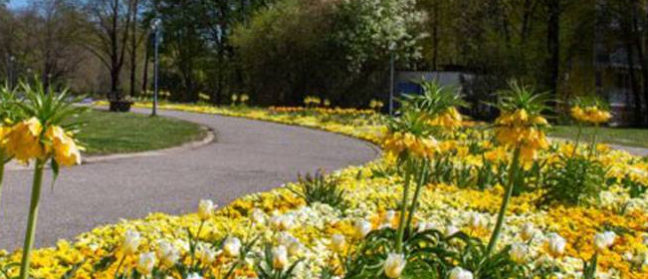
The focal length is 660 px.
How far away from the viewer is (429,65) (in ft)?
128

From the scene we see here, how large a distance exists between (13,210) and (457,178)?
4437 millimetres

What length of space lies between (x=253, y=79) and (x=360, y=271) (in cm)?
2822

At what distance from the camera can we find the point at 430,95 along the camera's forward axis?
2.77m

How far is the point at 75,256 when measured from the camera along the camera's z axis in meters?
3.46

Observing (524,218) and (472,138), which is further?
(472,138)

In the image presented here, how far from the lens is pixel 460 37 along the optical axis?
35511mm

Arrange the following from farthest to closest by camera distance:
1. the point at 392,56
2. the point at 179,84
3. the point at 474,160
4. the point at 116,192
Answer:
1. the point at 179,84
2. the point at 392,56
3. the point at 474,160
4. the point at 116,192

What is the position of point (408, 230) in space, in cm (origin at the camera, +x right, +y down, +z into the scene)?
(37, 40, 293)

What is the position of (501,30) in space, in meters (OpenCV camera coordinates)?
(9.10, -5.63, 34.44)

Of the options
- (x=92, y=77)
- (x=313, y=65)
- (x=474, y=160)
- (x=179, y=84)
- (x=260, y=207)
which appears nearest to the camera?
(x=260, y=207)

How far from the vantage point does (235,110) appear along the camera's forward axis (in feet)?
87.7

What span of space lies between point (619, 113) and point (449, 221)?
1442 inches

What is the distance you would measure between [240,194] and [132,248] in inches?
194

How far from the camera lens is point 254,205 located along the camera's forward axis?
5517mm

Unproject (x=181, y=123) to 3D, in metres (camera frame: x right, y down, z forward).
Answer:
(-3.94, -0.45, 17.95)

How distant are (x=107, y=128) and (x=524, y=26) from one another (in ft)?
83.0

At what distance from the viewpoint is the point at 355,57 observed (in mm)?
27387

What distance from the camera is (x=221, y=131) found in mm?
16561

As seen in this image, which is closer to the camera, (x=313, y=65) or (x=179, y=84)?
(x=313, y=65)

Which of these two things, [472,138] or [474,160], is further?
[472,138]

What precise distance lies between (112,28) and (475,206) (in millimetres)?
40892

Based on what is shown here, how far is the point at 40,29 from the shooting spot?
53.6 meters
